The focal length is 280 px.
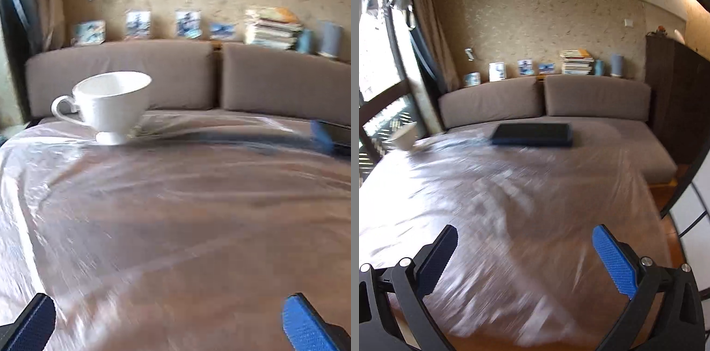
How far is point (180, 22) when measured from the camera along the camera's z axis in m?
1.380

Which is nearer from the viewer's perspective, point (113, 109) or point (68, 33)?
point (113, 109)

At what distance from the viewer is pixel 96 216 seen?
23.6 centimetres

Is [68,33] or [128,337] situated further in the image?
[68,33]

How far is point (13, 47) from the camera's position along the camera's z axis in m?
1.148

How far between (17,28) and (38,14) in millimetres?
128

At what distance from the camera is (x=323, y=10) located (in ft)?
4.340

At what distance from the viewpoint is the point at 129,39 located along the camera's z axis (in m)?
1.397

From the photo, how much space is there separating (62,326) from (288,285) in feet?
0.531

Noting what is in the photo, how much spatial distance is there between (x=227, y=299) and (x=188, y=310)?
0.092ft

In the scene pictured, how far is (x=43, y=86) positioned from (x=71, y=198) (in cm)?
127.5

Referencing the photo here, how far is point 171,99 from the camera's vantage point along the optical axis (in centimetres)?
135.3

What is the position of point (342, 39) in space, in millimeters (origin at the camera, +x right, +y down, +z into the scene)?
(1031, -903, 1417)

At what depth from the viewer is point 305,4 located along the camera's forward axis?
1320 mm

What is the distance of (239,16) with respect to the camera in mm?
1399

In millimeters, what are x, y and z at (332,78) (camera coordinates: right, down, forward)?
(822, -544, 1276)

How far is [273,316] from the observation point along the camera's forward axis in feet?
0.544

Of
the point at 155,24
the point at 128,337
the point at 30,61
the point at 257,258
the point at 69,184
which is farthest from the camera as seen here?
the point at 155,24

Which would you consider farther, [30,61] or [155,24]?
[155,24]

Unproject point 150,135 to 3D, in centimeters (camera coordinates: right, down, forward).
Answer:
(-3.0, -4.9, 34.2)

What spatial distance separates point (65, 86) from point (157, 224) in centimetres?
128.8

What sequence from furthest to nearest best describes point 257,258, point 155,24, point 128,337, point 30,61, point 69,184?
1. point 155,24
2. point 30,61
3. point 69,184
4. point 257,258
5. point 128,337

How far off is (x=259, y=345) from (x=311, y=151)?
25.4cm
